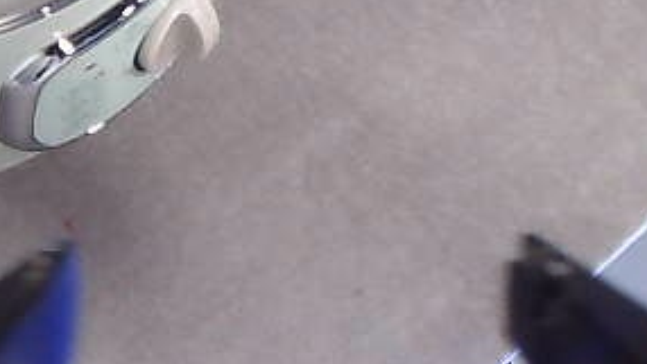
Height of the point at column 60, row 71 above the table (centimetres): 11
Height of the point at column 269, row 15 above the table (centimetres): 0
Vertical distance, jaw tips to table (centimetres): 26
